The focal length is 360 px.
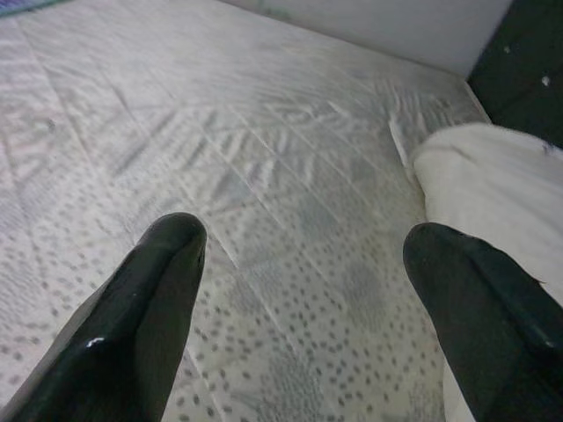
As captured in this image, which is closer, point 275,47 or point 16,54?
point 16,54

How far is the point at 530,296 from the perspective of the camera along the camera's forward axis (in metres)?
0.07

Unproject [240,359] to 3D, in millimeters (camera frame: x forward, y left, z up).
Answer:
(373, 46, -156)

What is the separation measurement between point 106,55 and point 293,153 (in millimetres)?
484

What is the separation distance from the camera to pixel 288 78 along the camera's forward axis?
0.94 metres

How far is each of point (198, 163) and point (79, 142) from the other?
0.603ft

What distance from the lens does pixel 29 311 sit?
35.8 centimetres

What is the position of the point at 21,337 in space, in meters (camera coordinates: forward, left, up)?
(0.340, 0.251, -0.121)

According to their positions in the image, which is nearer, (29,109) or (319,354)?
(319,354)

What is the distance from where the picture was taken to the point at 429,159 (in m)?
0.65

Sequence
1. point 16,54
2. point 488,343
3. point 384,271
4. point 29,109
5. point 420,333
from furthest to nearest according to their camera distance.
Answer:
1. point 16,54
2. point 29,109
3. point 384,271
4. point 420,333
5. point 488,343

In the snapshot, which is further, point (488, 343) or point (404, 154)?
point (404, 154)

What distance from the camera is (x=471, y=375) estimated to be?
75 mm

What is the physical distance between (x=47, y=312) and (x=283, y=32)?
3.698 feet

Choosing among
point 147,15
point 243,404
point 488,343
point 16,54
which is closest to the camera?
point 488,343

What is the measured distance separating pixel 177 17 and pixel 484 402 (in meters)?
1.23

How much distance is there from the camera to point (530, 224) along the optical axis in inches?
16.98

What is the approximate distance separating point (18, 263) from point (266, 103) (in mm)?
571

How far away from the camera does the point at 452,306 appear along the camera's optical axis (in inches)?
3.24

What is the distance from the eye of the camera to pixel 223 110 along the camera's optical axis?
2.417ft

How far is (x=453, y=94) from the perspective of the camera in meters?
1.16

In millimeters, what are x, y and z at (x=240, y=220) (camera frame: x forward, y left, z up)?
(520, 64, -14)

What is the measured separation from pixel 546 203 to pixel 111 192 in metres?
0.58
